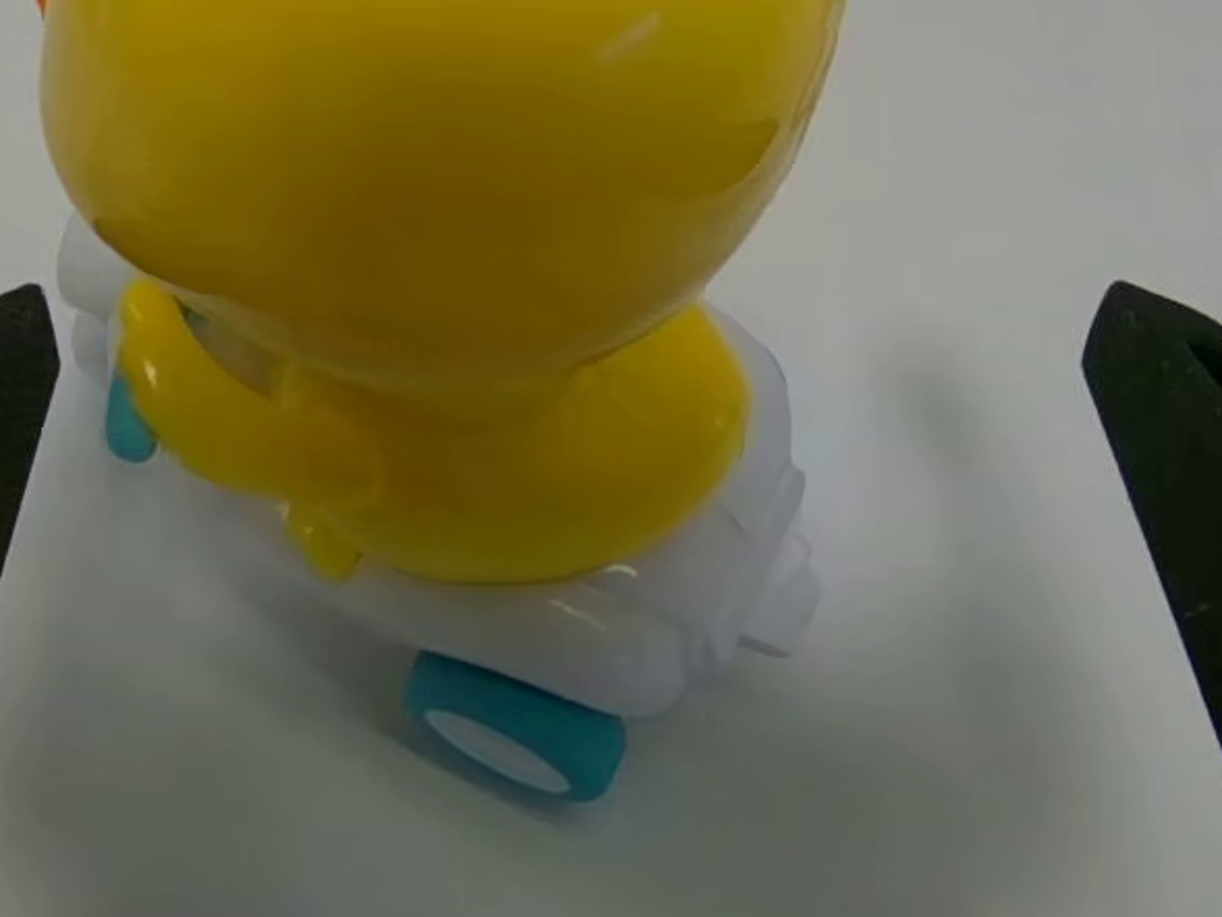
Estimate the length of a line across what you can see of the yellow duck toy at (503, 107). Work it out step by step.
Physical size ≈ 5.1 cm
Edge pixels: (44, 107), (812, 107)
Apparent size = 812 - 44 = 768 px
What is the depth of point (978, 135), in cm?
21.5
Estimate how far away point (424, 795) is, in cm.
16.3
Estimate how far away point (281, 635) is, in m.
0.172
